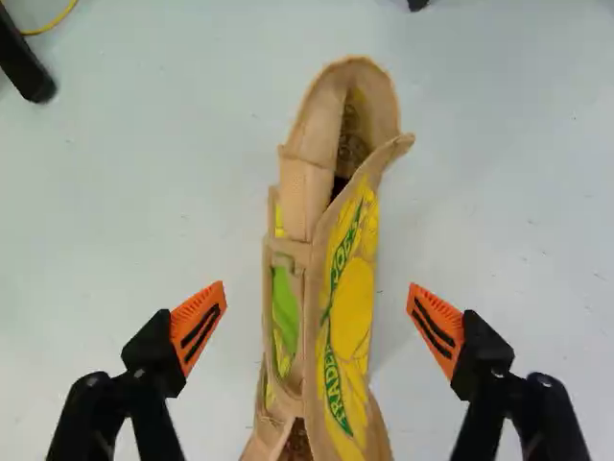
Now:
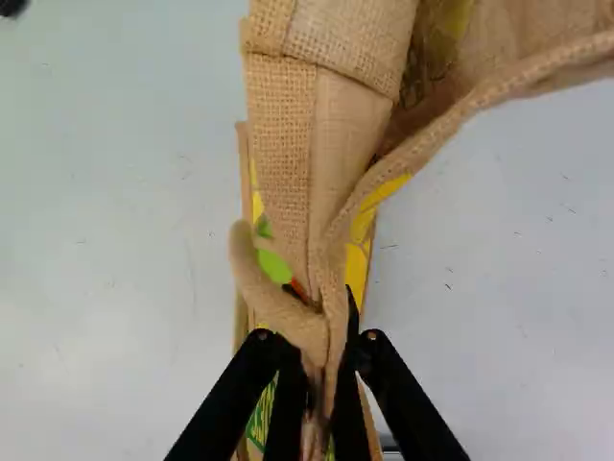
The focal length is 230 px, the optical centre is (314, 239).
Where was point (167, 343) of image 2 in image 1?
hidden
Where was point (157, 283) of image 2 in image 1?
hidden
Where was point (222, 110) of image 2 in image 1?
[220, 179]
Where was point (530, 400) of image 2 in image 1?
hidden
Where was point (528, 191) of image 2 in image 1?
[499, 237]
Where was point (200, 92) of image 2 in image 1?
[202, 165]
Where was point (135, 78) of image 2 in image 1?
[146, 154]
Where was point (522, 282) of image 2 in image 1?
[508, 323]
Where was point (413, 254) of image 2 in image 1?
[400, 299]
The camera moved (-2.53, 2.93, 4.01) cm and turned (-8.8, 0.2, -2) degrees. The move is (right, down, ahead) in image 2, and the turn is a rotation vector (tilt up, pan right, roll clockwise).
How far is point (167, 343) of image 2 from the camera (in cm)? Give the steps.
Same point in image 1: hidden, so can't triangulate
Estimated depth ≈ 52.9 cm
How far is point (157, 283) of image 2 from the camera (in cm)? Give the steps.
Same point in image 1: hidden, so can't triangulate
Estimated depth ≈ 49.9 cm
